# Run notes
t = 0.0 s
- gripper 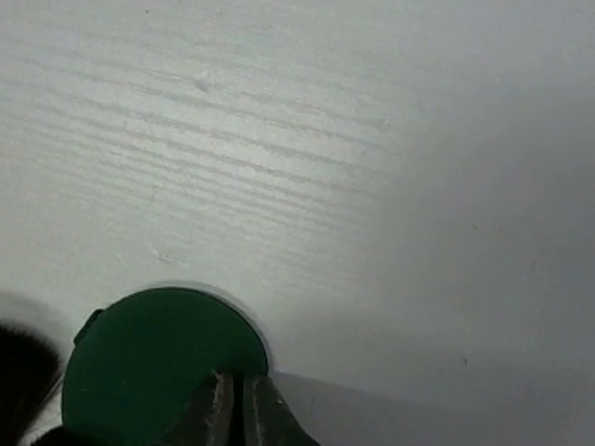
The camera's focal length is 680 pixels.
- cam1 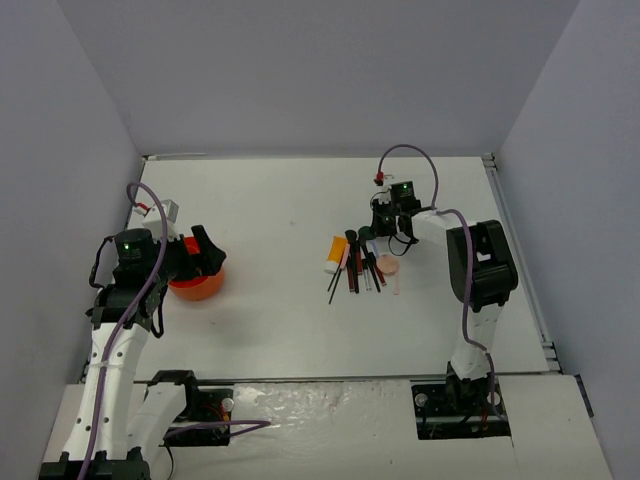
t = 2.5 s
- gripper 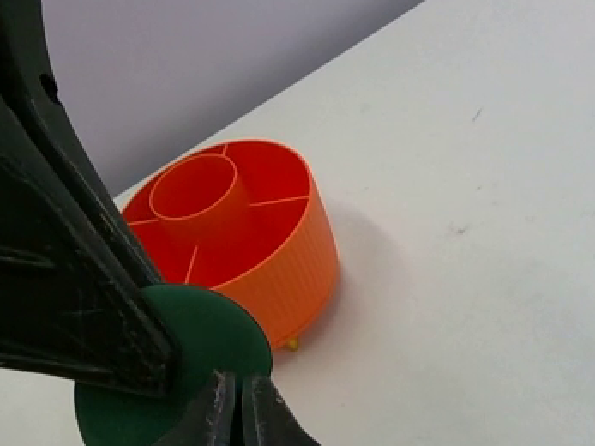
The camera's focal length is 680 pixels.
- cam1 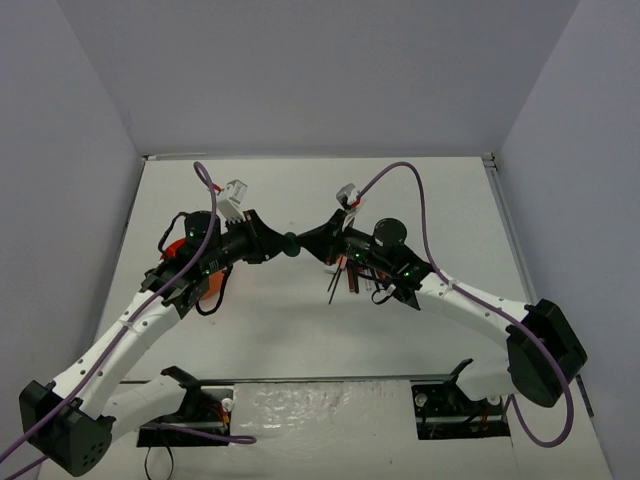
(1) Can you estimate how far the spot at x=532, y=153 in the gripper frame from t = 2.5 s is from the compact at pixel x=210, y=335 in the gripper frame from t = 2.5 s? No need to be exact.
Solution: About 443 millimetres
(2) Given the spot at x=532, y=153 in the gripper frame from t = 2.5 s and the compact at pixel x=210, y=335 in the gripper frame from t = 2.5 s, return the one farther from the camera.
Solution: The spot at x=532, y=153 in the gripper frame from t = 2.5 s
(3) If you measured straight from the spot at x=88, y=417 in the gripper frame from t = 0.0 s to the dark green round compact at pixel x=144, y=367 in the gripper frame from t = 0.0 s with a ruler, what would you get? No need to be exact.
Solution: About 18 millimetres
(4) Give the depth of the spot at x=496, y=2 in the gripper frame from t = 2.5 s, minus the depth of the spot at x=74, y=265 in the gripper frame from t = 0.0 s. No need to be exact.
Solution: 553 millimetres
